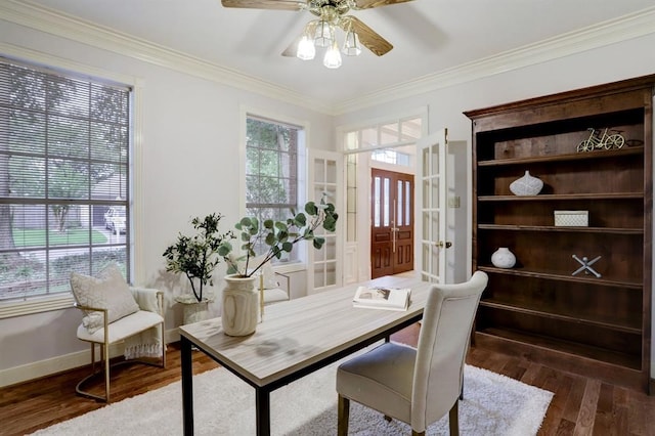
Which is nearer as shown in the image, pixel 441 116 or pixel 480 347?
pixel 480 347

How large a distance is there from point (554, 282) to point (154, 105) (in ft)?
12.7

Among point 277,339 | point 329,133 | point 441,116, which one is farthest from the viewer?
point 329,133

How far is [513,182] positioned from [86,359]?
3.91 m

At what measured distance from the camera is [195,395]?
2.24 metres

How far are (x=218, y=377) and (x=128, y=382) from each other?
0.64 m

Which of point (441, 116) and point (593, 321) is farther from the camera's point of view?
point (441, 116)

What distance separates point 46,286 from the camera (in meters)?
2.61

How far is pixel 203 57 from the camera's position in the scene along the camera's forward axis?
3.21 m

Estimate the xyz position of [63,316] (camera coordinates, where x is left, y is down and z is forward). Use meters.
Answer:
(2.04, 0.77, 2.63)

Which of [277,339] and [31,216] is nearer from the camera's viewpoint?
[277,339]

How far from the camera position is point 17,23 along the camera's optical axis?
7.86 ft

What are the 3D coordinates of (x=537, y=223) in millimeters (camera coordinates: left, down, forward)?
(-1865, 50, 3010)

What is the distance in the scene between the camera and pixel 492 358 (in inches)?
113

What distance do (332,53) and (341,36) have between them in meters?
0.82

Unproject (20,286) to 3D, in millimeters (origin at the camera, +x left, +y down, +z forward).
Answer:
(2255, 501, 2498)

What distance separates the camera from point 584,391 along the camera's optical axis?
2.34 metres

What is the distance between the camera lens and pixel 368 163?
585 centimetres

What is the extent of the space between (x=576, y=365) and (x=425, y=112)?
2.69 meters

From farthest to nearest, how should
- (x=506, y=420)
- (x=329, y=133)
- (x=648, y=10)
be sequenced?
(x=329, y=133)
(x=648, y=10)
(x=506, y=420)

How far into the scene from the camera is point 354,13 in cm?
248

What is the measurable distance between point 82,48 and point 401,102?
3.06m

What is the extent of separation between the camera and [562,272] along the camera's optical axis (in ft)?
9.18
